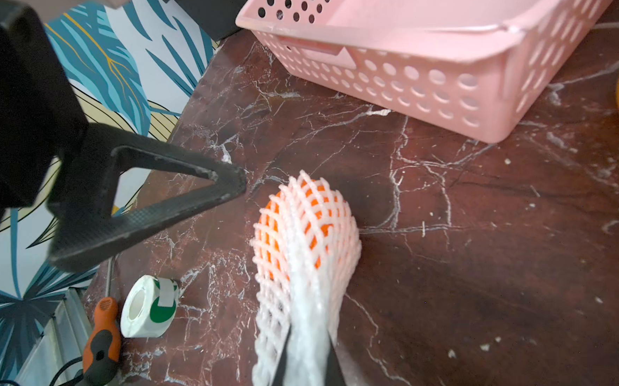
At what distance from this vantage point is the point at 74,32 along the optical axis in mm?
385

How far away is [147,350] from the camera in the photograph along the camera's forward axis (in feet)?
0.799

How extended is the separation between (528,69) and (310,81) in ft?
0.682

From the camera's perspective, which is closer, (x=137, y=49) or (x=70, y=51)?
(x=70, y=51)

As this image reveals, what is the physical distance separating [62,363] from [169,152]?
1.371ft

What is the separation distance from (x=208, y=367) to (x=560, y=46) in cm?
29.9

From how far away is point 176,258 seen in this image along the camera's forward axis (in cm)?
27.9

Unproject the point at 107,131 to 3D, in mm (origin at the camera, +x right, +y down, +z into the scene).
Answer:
(-101, -29, 117)

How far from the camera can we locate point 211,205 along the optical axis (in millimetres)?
115

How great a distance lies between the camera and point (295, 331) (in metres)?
0.080

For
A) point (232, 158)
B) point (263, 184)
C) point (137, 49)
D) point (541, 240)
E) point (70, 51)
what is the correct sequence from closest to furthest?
point (541, 240) → point (263, 184) → point (232, 158) → point (70, 51) → point (137, 49)

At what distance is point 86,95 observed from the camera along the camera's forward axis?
405 millimetres

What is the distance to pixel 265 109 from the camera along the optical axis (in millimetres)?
302

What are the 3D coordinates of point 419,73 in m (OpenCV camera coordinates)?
(0.059, -0.060, 0.126)

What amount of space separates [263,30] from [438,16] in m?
0.152

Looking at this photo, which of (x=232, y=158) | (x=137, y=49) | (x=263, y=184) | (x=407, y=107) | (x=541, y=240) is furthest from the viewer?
(x=137, y=49)

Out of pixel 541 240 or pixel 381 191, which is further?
pixel 381 191

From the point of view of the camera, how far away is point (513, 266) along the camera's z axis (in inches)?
4.71

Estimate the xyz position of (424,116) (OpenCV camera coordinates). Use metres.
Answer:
(0.079, -0.050, 0.164)

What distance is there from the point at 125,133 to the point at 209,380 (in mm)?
182

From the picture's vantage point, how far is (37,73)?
3.22 inches

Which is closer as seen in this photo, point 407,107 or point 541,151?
point 541,151

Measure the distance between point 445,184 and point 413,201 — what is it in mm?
21
